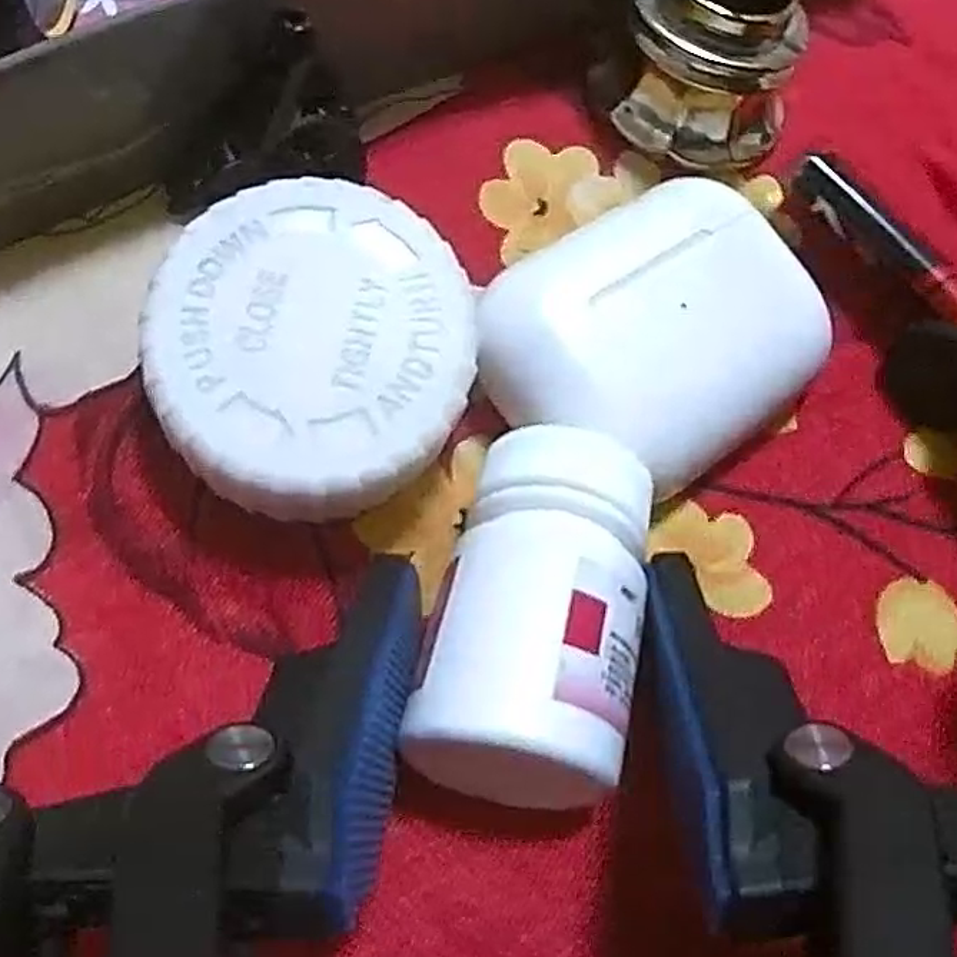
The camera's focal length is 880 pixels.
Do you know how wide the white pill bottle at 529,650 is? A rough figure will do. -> 1 in
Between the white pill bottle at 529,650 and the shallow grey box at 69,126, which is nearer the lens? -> The white pill bottle
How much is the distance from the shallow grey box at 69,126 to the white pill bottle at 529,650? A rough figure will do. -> 4 in
